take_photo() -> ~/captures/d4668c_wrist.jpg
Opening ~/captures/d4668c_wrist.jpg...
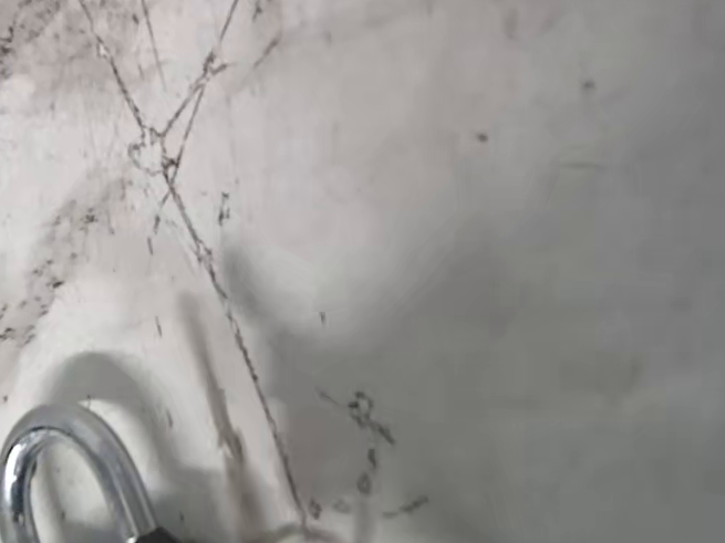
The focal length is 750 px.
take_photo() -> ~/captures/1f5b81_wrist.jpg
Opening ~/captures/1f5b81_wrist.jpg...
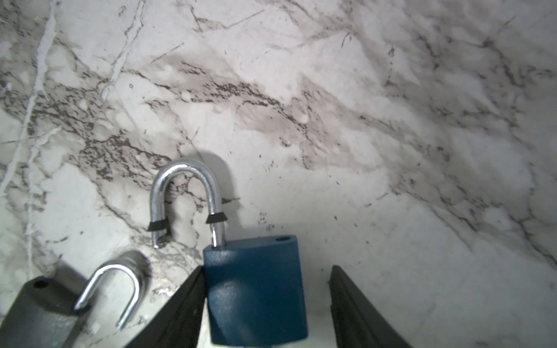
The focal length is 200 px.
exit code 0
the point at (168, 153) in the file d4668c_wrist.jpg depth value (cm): 12.6
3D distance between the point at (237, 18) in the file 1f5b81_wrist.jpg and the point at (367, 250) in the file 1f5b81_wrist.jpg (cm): 13.7
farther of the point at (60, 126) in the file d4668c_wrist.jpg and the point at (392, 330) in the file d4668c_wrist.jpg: point at (60, 126) in the file d4668c_wrist.jpg
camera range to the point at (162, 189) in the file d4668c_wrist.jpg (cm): 12.7
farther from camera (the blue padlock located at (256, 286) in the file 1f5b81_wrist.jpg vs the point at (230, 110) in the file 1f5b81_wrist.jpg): point at (230, 110) in the file 1f5b81_wrist.jpg
